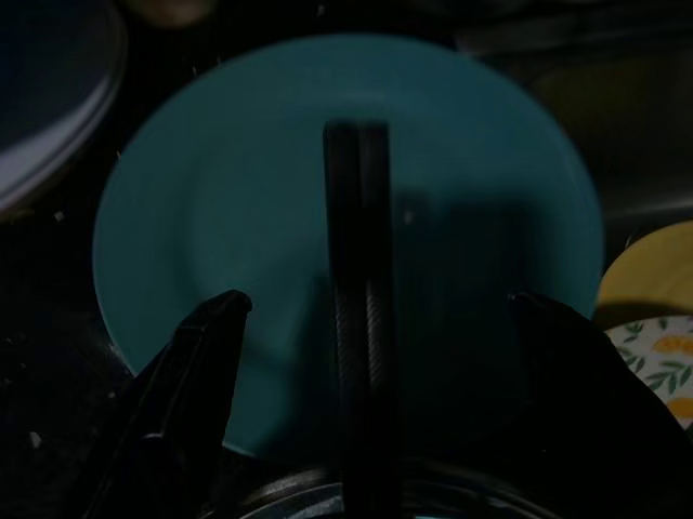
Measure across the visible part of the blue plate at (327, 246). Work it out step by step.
Real span ≈ 21.4 cm
Edges: (93, 257), (602, 235)
Span in pixels = √((602 − 93)² + (257 − 235)²) = 509 px
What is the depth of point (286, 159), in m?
0.218
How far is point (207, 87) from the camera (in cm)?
22.1
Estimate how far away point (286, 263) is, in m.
0.190
